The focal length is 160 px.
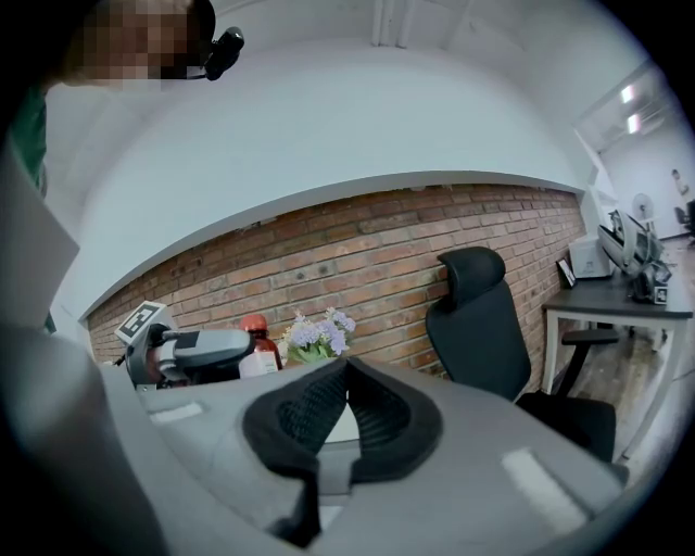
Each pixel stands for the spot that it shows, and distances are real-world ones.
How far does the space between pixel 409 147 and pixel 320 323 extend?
0.657 metres

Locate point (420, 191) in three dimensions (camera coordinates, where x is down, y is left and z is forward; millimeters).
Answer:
(-354, -296, 600)

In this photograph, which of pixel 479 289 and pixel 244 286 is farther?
pixel 244 286

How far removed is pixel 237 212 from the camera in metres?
0.439

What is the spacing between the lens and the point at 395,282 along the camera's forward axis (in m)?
0.574

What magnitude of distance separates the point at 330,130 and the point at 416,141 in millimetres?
311

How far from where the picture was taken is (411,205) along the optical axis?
595 mm

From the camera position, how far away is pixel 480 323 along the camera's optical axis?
0.439 m

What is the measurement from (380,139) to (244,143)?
1.670 ft

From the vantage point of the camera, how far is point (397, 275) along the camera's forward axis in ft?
1.891

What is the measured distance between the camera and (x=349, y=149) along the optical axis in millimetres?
459

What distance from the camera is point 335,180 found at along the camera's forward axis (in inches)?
17.65

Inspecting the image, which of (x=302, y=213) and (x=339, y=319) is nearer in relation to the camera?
(x=339, y=319)

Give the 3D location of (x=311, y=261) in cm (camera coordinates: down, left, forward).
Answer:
(-5.8, 13.5, 57.2)

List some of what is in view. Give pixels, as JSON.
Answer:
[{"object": "bottle", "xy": [257, 351]}]

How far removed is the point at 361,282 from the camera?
572 millimetres

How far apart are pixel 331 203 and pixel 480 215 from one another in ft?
2.184

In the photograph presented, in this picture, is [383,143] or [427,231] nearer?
[383,143]
